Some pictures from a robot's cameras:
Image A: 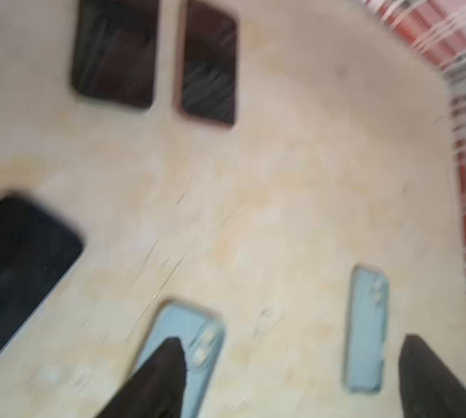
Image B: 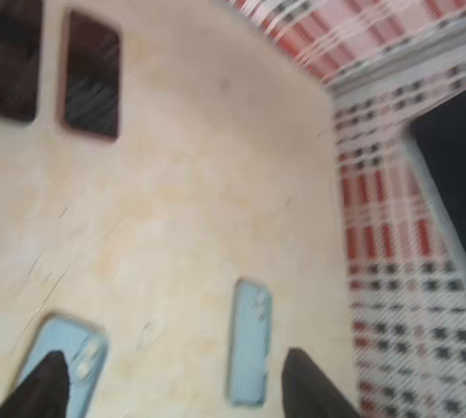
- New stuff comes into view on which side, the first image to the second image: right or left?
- Right
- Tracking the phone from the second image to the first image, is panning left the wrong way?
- Yes
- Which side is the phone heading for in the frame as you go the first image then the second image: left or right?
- Left
